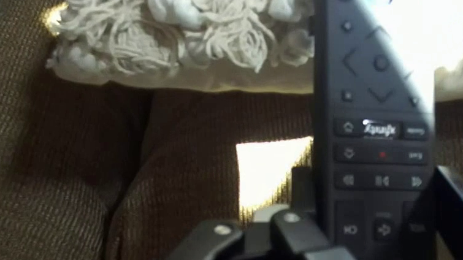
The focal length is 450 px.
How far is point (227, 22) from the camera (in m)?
0.18
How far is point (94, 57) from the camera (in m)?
0.19
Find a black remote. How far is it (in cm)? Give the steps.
Pixel: (373, 118)
Opposite edges: (314, 108), (433, 107)
Size in pixels = sqrt((433 - 314)^2 + (108 - 107)^2) = 119 px
Actual size ≈ 4.3 cm
Distance from the camera = focal length * actual size / size in pixels = 450 * 4.3 / 119 = 16.3 cm
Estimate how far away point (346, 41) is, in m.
0.16
